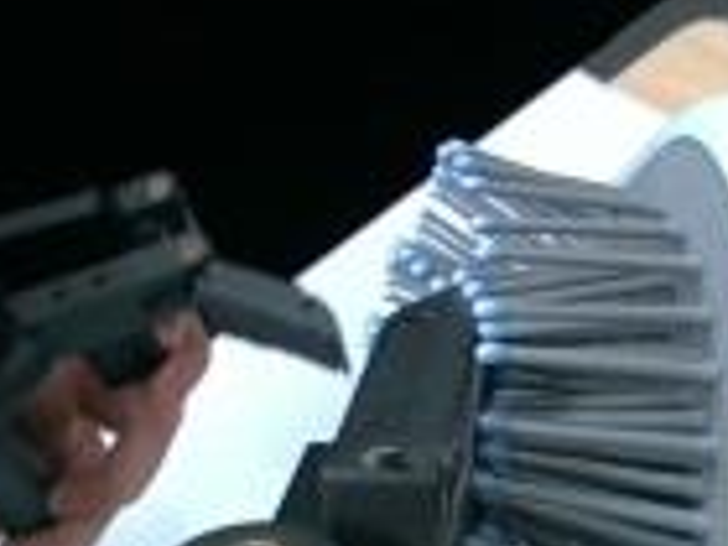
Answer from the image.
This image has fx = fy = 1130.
Prompt: Which one is farther, camera-wise: the spot at pixel (564, 236) or the spot at pixel (75, 335)?
Response: the spot at pixel (75, 335)

Prompt: Which one is farther, camera-wise: the spot at pixel (200, 309) or the spot at pixel (408, 366)?
Response: the spot at pixel (200, 309)

Prompt: Is the spot at pixel (507, 267) out past 5 centimetres from the camera?
Response: yes

Prompt: The spot at pixel (460, 392) is less than 20 centimetres from camera, true?
Response: yes

Prompt: Could you estimate how far the spot at pixel (527, 288) is from the camera in centimeters?
Response: 10.0 centimetres

